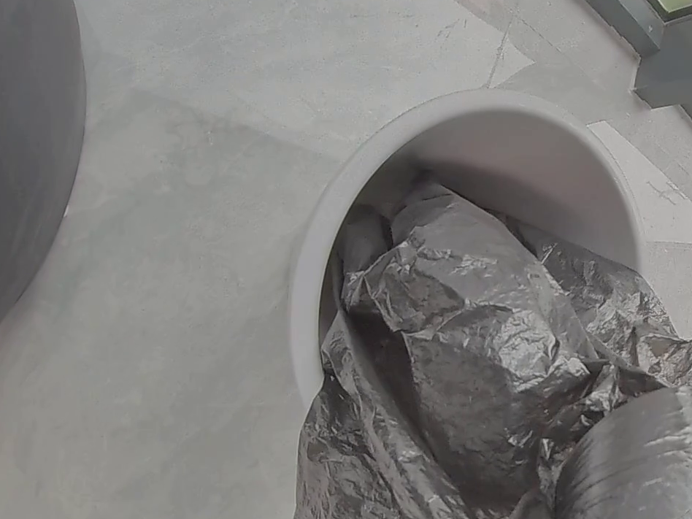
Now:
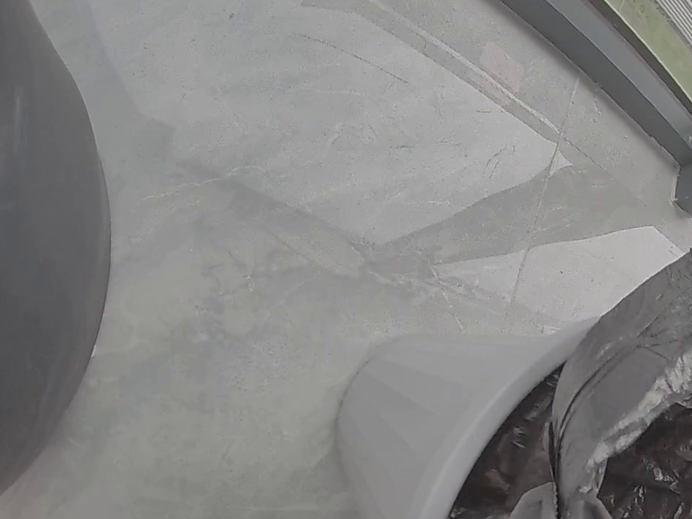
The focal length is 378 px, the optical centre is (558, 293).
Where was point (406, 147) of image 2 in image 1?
[359, 16]
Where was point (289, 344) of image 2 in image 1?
[245, 193]
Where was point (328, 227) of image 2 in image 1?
[284, 87]
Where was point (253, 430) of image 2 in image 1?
[211, 277]
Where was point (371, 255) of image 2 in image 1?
[324, 112]
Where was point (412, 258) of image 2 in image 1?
[362, 116]
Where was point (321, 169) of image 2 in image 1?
[278, 36]
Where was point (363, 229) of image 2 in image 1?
[317, 89]
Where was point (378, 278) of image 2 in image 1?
[330, 134]
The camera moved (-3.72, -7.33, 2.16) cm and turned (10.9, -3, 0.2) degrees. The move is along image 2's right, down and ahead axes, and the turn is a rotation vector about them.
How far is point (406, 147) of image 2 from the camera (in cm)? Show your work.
Same point in image 1: (359, 16)
Lens distortion: too large to triangulate
Estimated depth ≈ 32.9 cm
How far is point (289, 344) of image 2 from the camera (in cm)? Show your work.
Same point in image 1: (245, 193)
Lens distortion: too large to triangulate
Estimated depth ≈ 26.4 cm
